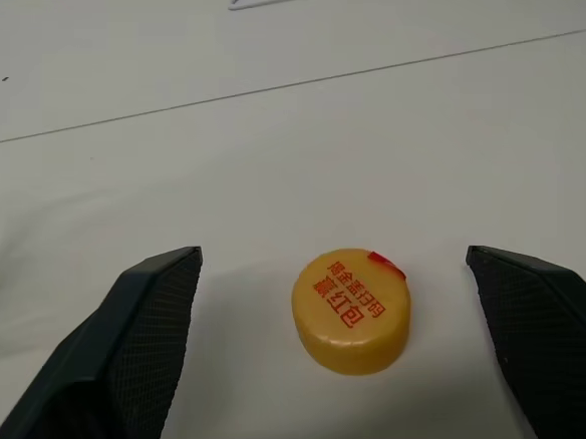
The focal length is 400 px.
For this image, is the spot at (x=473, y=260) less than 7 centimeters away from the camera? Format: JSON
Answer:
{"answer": false}
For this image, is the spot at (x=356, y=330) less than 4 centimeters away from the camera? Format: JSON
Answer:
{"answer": false}
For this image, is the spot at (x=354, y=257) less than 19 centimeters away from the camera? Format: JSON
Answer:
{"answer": true}
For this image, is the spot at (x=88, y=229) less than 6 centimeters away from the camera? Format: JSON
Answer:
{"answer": false}
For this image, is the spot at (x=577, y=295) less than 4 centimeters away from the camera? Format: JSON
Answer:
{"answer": false}
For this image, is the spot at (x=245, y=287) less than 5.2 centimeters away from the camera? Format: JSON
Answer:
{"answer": false}
